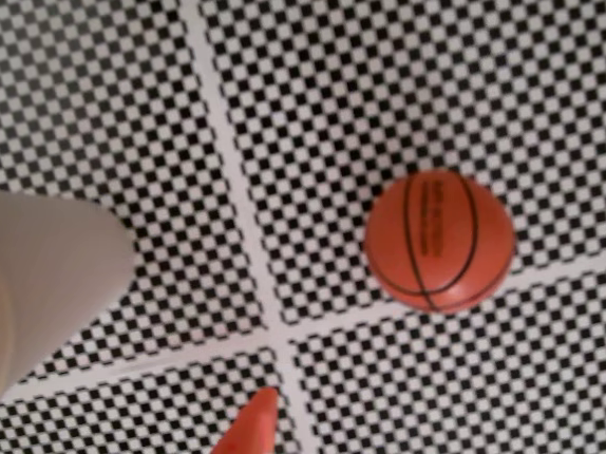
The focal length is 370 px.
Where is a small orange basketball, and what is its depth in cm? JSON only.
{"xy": [438, 234], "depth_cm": 13.9}
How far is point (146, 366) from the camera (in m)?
0.203
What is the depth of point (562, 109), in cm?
17.6
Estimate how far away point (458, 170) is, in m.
0.182
